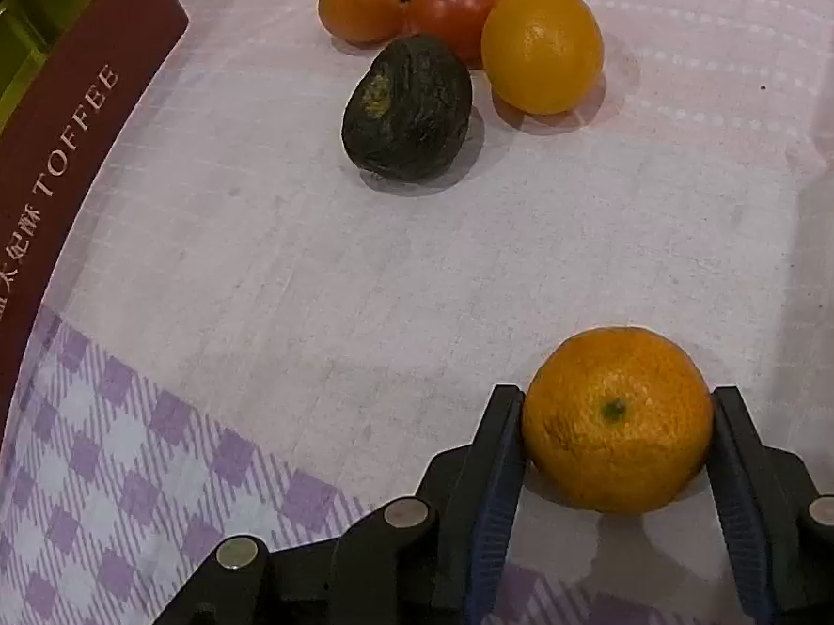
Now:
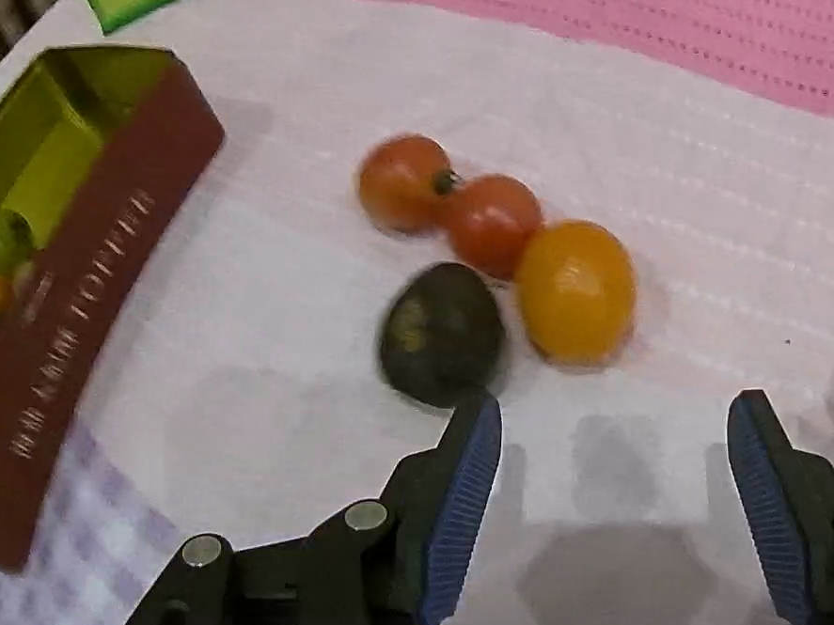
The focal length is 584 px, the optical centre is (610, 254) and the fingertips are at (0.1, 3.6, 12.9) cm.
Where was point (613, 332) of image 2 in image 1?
[583, 85]
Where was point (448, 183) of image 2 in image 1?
out of view
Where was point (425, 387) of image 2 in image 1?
[394, 151]
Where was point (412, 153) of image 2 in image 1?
out of view
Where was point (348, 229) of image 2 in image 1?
[313, 58]
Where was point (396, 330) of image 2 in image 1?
[360, 103]
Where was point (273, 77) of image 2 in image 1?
out of view
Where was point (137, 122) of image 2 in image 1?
[101, 4]
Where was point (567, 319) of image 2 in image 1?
[534, 75]
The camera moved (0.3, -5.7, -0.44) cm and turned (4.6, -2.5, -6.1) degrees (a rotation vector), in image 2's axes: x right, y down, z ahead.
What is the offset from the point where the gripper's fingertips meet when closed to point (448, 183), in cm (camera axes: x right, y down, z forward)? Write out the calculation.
Match in image 1: out of view, so can't triangulate
Depth by eye ≈ 18.4 cm
Right of the camera ≈ -5.3 cm
Down from the camera ≈ -2.3 cm
Offset = (right, down, depth) − fingertips = (-5.3, -2.3, 18.4) − (0.1, 3.6, 12.9) = (-5.4, -5.9, 5.5) cm
Would closing now pinch that exact spot? no
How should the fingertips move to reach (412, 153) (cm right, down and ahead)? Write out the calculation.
Match in image 1: out of view, so can't triangulate
Depth by eye ≈ 17.9 cm
Right of the camera ≈ -6.4 cm
Down from the camera ≈ -3.3 cm
Offset = (right, down, depth) − fingertips = (-6.4, -3.3, 17.9) − (0.1, 3.6, 12.9) = (-6.5, -6.9, 5.0) cm
Would closing now pinch that exact spot? no
